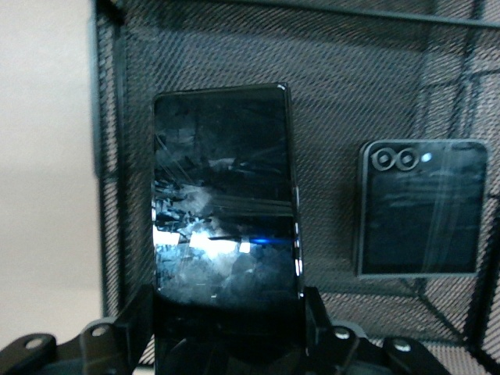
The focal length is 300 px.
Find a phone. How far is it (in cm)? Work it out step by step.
Location: (420, 189)
Opposite edges: (421, 140), (421, 276)
Span in the image = 276 - 140 = 136 px
Physical span: about 8.1 cm
Depth = focal length * physical span / span in the image = 300 * 8.1 / 136 = 17.9 cm
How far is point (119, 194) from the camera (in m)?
0.176
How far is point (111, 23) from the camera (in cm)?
15.1
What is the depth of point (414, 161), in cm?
16.9
